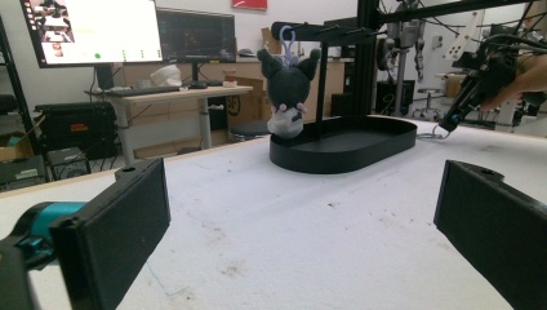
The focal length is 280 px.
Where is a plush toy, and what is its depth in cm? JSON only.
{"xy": [289, 74], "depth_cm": 40.1}
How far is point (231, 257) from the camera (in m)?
0.21
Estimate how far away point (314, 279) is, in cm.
18.7
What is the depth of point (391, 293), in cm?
17.4
